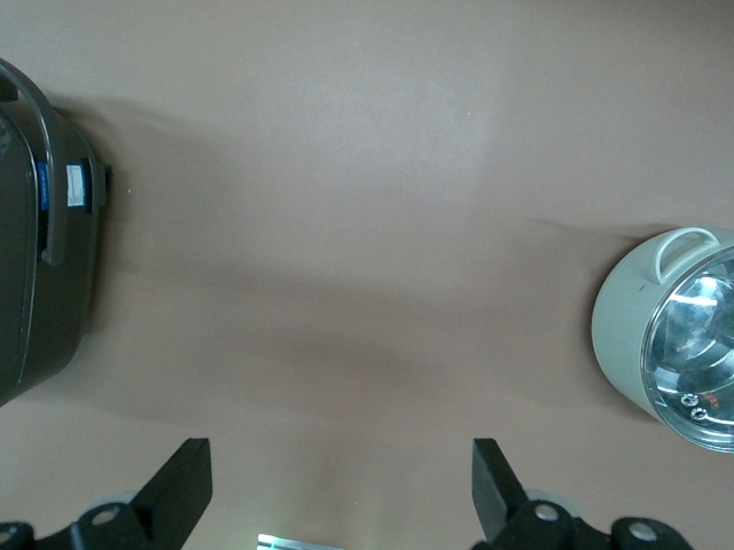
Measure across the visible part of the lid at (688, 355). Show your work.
Actual span ≈ 18.6 cm
Endpoints: (688, 270), (688, 439)
Apparent span = 439 − 270 = 169 px
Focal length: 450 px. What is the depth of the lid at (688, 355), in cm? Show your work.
Distance from the camera = focal length × actual span ÷ apparent span = 450 × 18.6 ÷ 169 = 49.5 cm
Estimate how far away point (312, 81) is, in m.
0.540
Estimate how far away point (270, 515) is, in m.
0.659
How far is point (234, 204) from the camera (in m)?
0.570
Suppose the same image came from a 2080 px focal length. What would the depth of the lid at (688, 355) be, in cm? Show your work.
Distance from the camera = focal length × actual span ÷ apparent span = 2080 × 18.6 ÷ 169 = 228.9 cm
